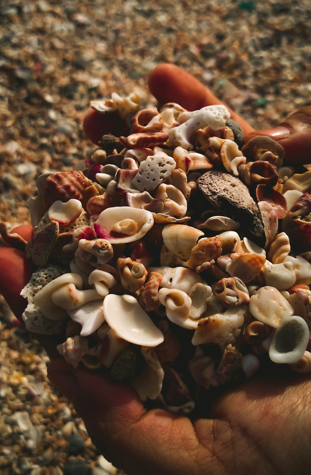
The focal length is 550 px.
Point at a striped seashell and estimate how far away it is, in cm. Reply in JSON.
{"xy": [64, 187], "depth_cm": 23.0}
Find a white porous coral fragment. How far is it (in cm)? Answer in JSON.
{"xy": [198, 123], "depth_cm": 24.7}
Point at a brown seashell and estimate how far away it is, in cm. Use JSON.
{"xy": [143, 139], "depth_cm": 24.3}
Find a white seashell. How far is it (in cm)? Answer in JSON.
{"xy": [131, 320], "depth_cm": 21.1}
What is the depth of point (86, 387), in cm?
20.9
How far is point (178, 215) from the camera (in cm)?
22.7
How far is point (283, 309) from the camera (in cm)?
20.7
